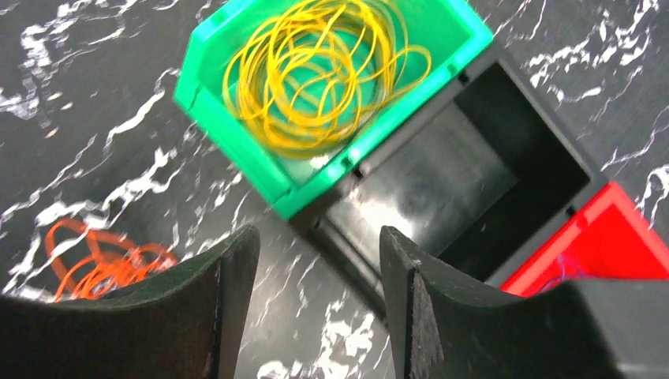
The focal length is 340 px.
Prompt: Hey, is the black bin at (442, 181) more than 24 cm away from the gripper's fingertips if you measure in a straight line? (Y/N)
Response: N

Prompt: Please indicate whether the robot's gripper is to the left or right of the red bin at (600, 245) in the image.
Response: Left

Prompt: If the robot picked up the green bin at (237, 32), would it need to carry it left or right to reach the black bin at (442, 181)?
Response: Right

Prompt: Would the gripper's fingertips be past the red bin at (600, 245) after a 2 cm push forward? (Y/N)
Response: N

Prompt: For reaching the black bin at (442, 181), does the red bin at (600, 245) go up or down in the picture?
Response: Up

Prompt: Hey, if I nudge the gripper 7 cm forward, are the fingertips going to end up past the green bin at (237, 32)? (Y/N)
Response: N

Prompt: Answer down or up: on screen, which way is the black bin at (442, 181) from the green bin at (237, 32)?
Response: Down

